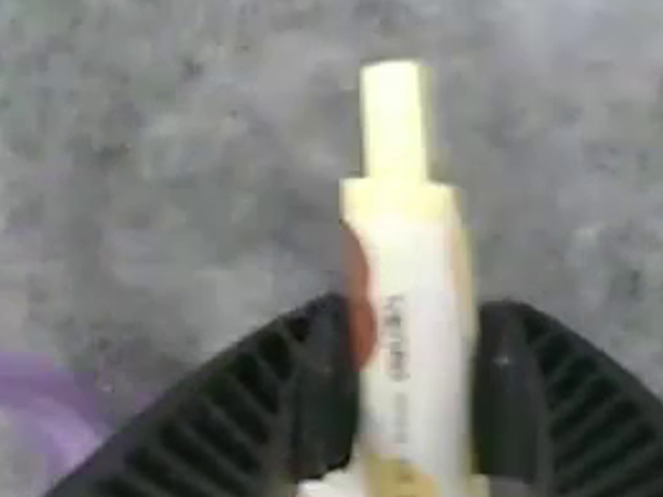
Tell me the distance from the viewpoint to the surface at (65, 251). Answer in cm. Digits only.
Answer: 13.0
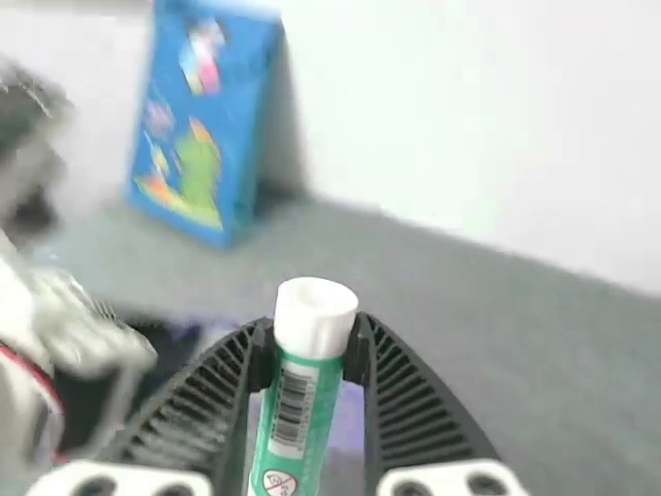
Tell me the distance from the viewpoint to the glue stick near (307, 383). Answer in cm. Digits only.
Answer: 11.9
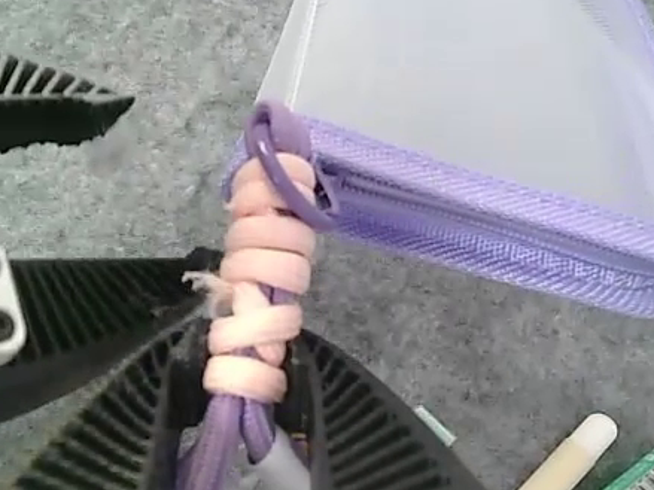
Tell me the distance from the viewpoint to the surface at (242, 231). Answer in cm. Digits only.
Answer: 11.3
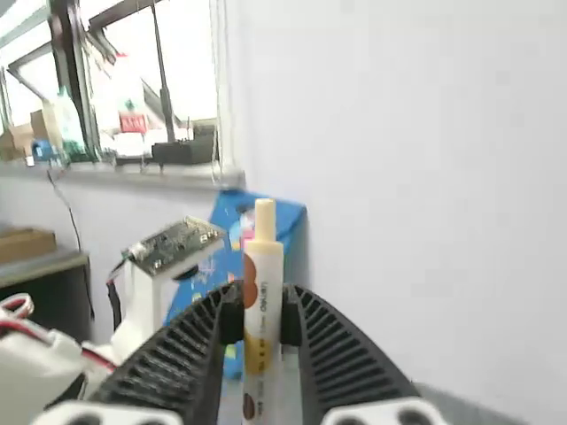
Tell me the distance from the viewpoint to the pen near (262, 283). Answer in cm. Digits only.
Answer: 11.3
